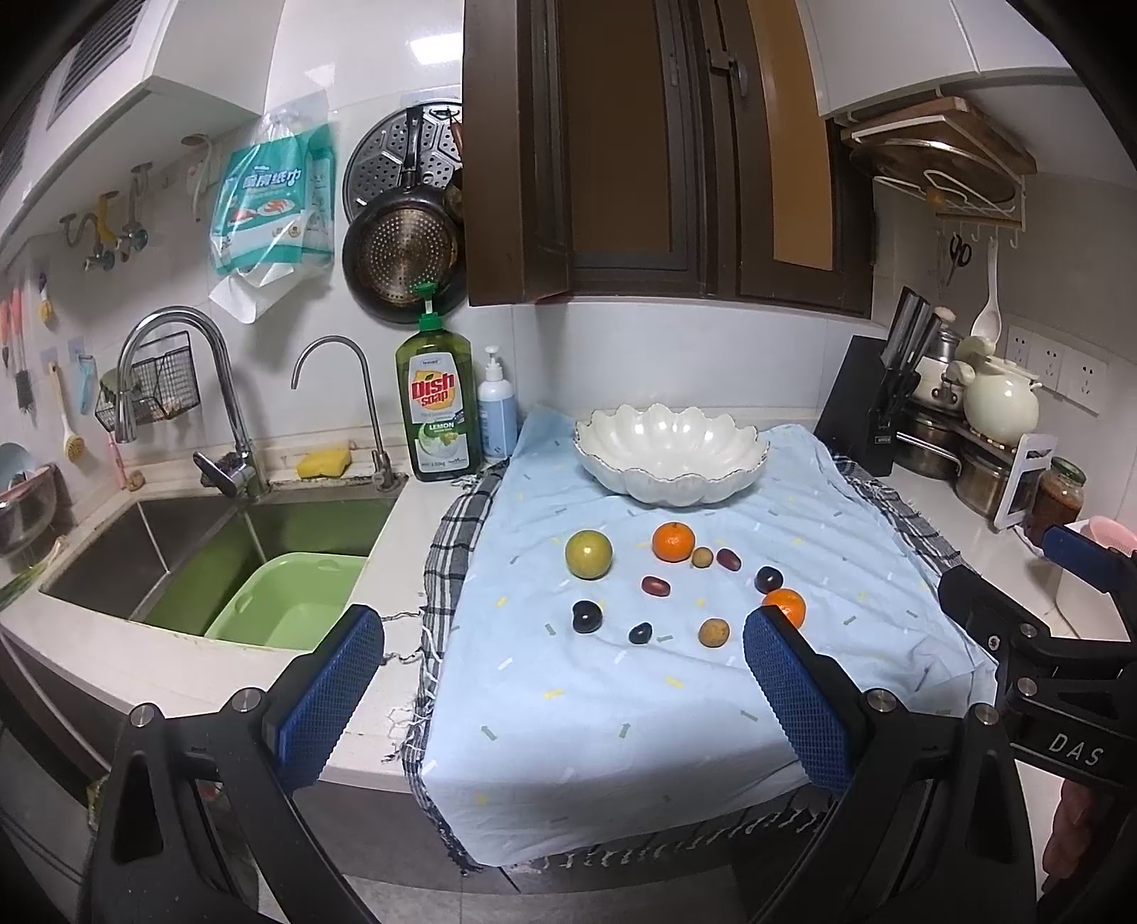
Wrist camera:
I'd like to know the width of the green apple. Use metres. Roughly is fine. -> I'd say 0.05 m.
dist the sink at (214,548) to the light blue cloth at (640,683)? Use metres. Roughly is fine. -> Close to 0.69 m.
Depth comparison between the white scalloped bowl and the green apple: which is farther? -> The more distant is the white scalloped bowl.
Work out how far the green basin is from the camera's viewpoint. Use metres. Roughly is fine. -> The green basin sits about 0.66 m away.
